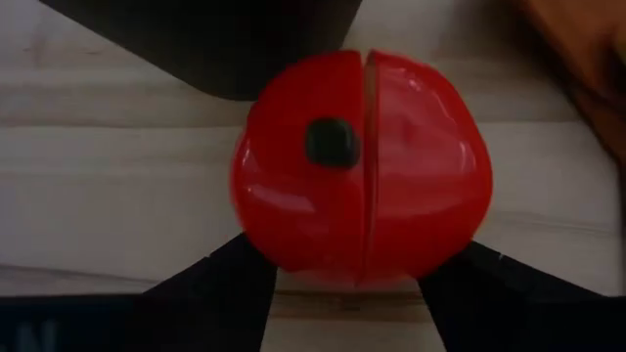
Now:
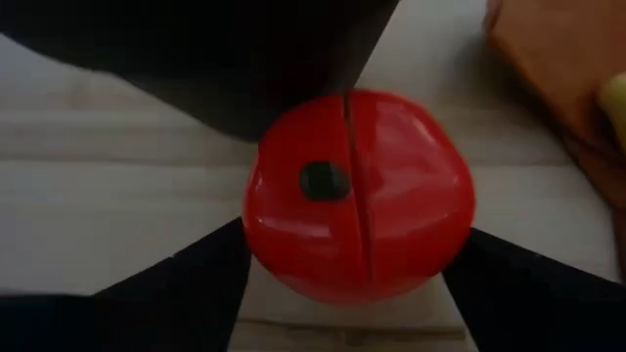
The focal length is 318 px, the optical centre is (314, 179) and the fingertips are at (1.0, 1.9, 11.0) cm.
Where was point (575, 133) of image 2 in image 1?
[587, 85]
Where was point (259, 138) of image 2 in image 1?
[252, 96]
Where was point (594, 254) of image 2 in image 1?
[599, 215]
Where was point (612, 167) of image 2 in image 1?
[624, 121]
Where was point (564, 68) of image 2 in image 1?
[580, 9]
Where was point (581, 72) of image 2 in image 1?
[598, 14]
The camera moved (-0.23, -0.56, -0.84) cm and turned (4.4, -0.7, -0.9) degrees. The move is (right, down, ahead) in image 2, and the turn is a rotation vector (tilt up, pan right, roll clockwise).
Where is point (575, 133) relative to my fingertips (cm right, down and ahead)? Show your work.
In image 1: (587, 85)
Lens distortion: small
Without the rotation = (587, 85) rotated by (-4.4, 0.7, 0.9) degrees = (590, 114)
Shift in y = 114 - 133 = -19 px
Pixels from centre = 114 - 179 = -65 px
Depth = (focal length × move down - pixels from centre × move ahead) / shift = (318 × (-0.56) - (-65) × (-0.84)) / (-19) = (-178.08 - 54.6) / (-19) = -232.68 / (-19) = 12.2 cm
Right of the camera = (x - centre x) × depth / focal length = (575 - 314) × 12.2 / 318 = 10.0 cm
Down from the camera = (y - centre y) × depth / focal length = (133 - 179) × 12.2 / 318 = -1.8 cm
Offset = (right, down, depth) - fingertips = (10.0, -1.8, 12.2) - (1.0, 1.9, 11.0) = (9.0, -3.7, 1.2) cm
Between the fingers? no
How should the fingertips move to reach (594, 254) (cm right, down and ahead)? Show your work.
In image 1: (599, 215)
Lens distortion: small
Without the rotation = (599, 215) rotated by (-4.4, 0.7, 0.9) degrees = (609, 245)
Shift in x = 609 - 594 = 15 px
Pixels from centre = 609 - 314 = 295 px
Depth = (focal length × move right - pixels from centre × move ahead) / shift = (318 × (-0.23) - 295 × (-0.84)) / 15 = (-73.14 - (-247.8)) / 15 = 174.66 / 15 = 11.6 cm
Right of the camera = (x - centre x) × depth / focal length = (594 - 314) × 11.6 / 318 = 10.2 cm
Down from the camera = (y - centre y) × depth / focal length = (254 - 179) × 11.6 / 318 = 2.7 cm
Offset = (right, down, depth) - fingertips = (10.2, 2.7, 11.6) - (1.0, 1.9, 11.0) = (9.2, 0.8, 0.6) cm
Between the fingers? no
